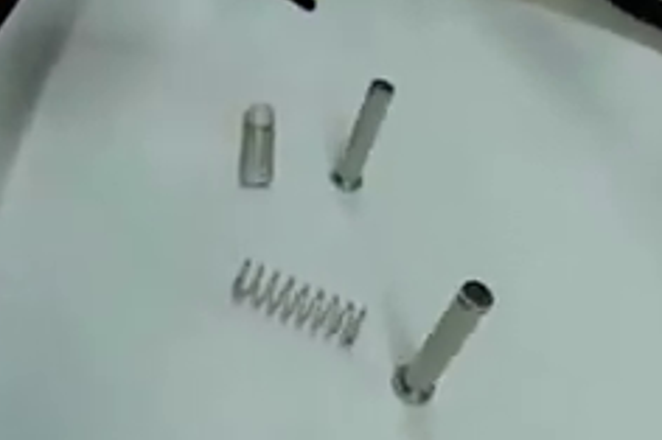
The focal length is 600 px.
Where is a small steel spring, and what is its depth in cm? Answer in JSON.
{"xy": [290, 301], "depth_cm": 23.6}
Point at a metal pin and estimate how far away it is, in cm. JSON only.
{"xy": [413, 379], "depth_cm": 21.8}
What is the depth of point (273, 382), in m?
0.209
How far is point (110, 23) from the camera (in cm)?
33.7
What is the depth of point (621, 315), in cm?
30.2
